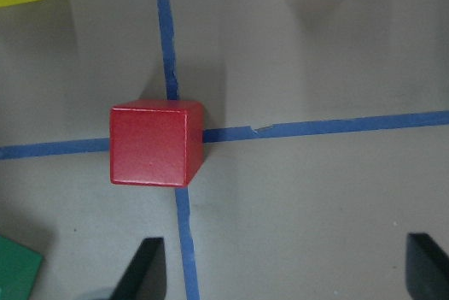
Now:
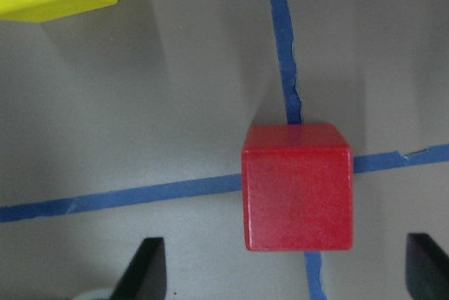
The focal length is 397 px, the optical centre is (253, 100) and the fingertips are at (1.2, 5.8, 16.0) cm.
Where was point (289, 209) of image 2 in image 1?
[140, 153]
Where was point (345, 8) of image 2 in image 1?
[213, 15]
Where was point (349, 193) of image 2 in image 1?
[184, 143]
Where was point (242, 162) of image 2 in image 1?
[110, 117]
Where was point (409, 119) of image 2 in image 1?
[259, 102]
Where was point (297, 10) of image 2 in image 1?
[177, 13]
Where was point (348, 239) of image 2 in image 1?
[181, 178]
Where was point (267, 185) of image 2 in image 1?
[126, 134]
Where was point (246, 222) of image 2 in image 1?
[111, 162]
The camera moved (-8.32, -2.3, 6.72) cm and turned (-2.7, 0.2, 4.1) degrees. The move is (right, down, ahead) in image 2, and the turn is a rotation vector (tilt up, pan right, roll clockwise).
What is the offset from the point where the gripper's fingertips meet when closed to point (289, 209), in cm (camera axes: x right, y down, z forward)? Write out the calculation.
Match in image 1: (140, 153)
Lens distortion: small
Without the rotation = (140, 153) rotated by (2.7, -0.2, -4.1) degrees = (143, 142)
Disparity in x = 143 - 289 = -146 px
Pixels from centre = 143 - 253 = -110 px
Depth = (focal length × move right - pixels from centre × move ahead) / disparity = (397 × (-8.32) - (-110) × 6.72) / (-146) = (-3303.04 - (-739.2)) / (-146) = -2563.84 / (-146) = 17.6 cm
Right of the camera = (x - centre x) × depth / focal length = (289 - 253) × 17.6 / 397 = 1.6 cm
Down from the camera = (y - centre y) × depth / focal length = (209 - 100) × 17.6 / 397 = 4.8 cm
From the fingertips = (right, down, depth) - fingertips = (1.6, 4.8, 17.6) - (1.2, 5.8, 16.0) = (0.4, -1.0, 1.6) cm
Between the fingers? no
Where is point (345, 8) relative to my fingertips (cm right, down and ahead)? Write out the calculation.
Match in image 1: (213, 15)
Lens distortion: small
Without the rotation = (213, 15) rotated by (2.7, -0.2, -4.1) degrees = (204, -2)
Disparity in x = 204 - 345 = -141 px
Pixels from centre = 204 - 253 = -49 px
Depth = (focal length × move right - pixels from centre × move ahead) / disparity = (397 × (-8.32) - (-49) × 6.72) / (-141) = (-3303.04 - (-329.28)) / (-141) = -2973.76 / (-141) = 21.1 cm
Right of the camera = (x - centre x) × depth / focal length = (345 - 253) × 21.1 / 397 = 4.9 cm
Down from the camera = (y - centre y) × depth / focal length = (8 - 100) × 21.1 / 397 = -4.9 cm
From the fingertips = (right, down, depth) - fingertips = (4.9, -4.9, 21.1) - (1.2, 5.8, 16.0) = (3.7, -10.7, 5.1) cm
Between the fingers? no
